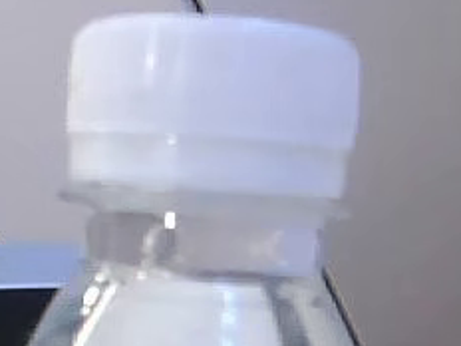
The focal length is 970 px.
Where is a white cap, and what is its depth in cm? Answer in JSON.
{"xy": [185, 102], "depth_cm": 9.8}
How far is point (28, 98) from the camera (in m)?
1.226
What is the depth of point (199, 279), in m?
0.102
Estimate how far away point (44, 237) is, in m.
1.309
